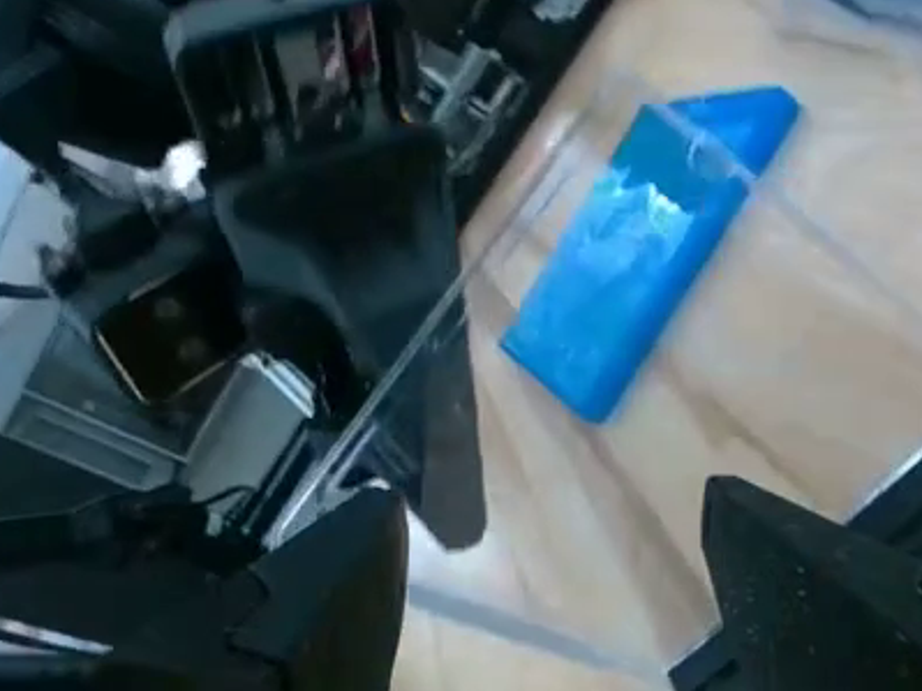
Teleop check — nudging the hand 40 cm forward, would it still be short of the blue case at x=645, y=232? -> No.
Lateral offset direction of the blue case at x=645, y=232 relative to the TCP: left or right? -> right
